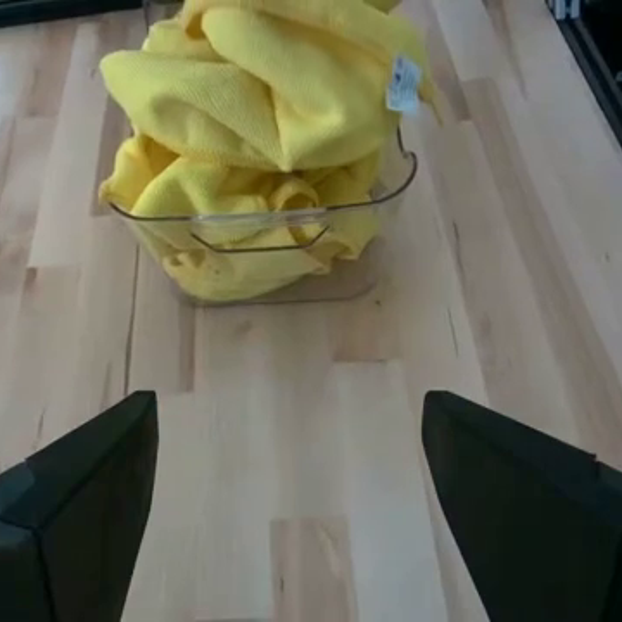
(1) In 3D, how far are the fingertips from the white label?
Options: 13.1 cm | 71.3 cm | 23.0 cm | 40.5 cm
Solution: 23.0 cm
